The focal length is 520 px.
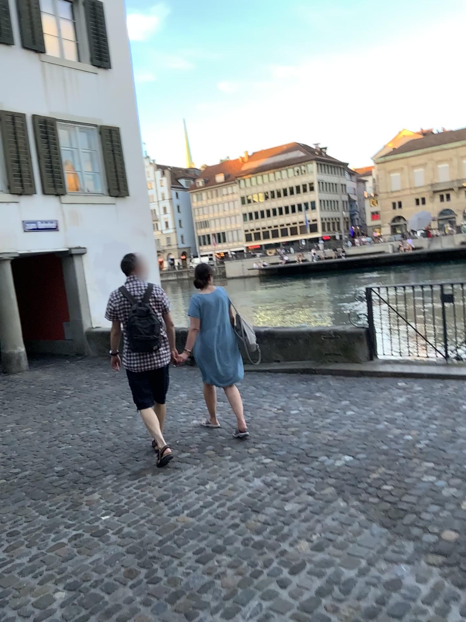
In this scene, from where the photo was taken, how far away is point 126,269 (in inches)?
164

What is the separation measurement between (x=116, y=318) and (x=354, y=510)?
2.25m

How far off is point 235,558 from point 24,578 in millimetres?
1086

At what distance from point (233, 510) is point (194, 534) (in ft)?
1.13

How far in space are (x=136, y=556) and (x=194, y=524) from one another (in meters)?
0.41

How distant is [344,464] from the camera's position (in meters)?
3.74

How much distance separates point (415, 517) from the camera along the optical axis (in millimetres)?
2877

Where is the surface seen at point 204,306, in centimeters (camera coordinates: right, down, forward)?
(-25, 2, 466)

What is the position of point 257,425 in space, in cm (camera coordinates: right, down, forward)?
(24, 114, 489)

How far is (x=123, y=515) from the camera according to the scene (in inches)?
129

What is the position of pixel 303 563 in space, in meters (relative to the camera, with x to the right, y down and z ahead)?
(0.35, 1.27, 2.54)

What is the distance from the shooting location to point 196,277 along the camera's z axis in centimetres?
472

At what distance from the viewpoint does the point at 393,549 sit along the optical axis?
258cm

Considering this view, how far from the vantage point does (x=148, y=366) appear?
416 centimetres

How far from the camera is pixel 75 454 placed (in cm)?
449

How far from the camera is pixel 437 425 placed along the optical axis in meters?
4.43

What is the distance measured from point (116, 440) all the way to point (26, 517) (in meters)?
1.47
